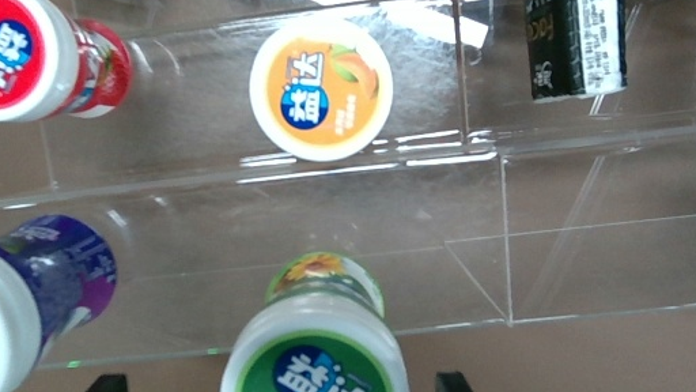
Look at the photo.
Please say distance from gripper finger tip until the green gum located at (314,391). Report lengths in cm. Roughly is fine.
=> 1 centimeter
